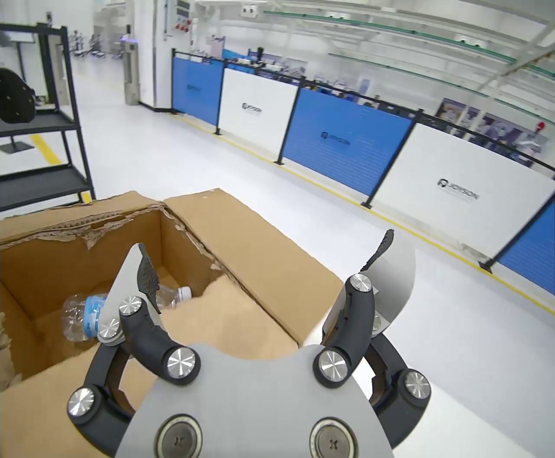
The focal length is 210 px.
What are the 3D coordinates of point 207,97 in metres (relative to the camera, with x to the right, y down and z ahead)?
(-0.969, -2.321, 3.711)

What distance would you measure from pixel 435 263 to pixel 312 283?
2224 millimetres

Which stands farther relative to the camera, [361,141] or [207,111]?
[207,111]

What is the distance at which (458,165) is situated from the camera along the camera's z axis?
1919 millimetres

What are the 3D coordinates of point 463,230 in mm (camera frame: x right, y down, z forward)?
(2190, 52, 2053)

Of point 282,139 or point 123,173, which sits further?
point 282,139

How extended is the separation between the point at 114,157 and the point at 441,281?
3437 millimetres

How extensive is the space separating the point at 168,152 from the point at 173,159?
0.193 m

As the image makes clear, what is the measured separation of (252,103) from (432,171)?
104.62 inches

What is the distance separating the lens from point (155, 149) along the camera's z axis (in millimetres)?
2665

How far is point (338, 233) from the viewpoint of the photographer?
1937 mm

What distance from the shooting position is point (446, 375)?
1045 millimetres

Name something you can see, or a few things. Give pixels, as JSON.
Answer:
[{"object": "black shelf rack", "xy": [44, 131]}, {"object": "water bottle", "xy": [82, 313]}, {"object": "box", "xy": [251, 254]}]

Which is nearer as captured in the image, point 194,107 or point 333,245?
point 333,245

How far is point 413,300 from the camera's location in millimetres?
1435

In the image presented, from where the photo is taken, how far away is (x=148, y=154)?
2.508 meters

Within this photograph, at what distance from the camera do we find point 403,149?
7.159ft

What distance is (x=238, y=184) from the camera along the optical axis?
7.588 feet
